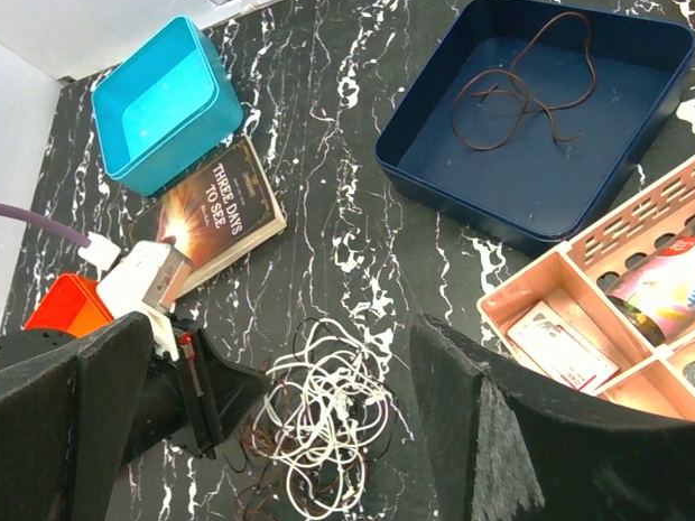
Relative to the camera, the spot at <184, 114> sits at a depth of 65.3 cm.
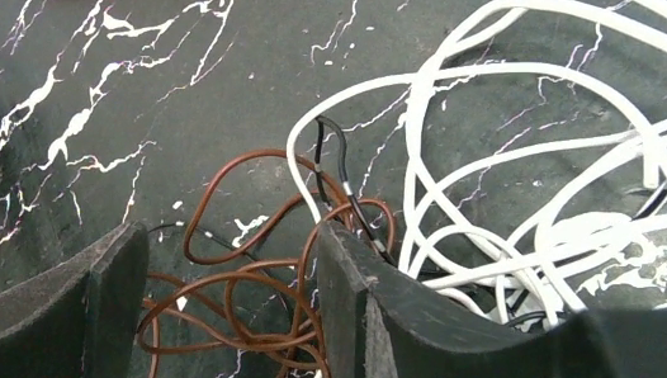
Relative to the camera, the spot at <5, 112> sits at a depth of 24.7 cm.
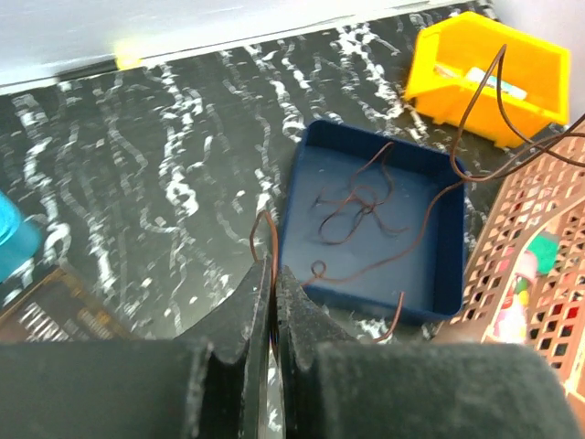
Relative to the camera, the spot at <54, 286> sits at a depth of 35.6 cm.
